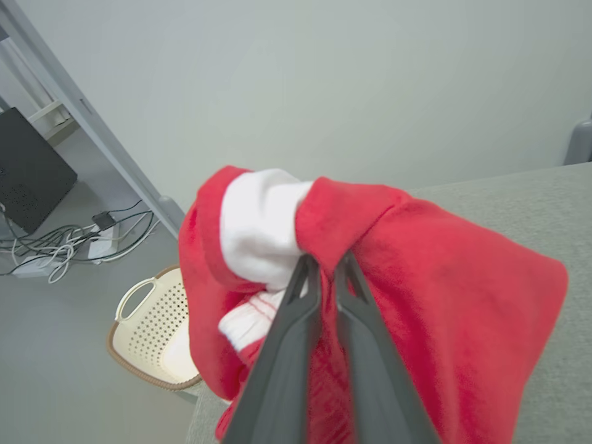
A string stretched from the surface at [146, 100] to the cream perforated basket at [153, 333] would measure 0.495 m.
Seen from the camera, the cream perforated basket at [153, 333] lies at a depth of 0.702 m.
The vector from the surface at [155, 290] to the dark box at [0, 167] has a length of 1.275 m.
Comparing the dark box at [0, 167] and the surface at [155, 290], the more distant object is the dark box at [0, 167].
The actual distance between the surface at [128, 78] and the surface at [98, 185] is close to 1.338 m.
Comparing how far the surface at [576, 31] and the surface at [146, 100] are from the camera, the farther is the surface at [146, 100].
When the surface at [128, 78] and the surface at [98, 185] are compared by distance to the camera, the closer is the surface at [128, 78].
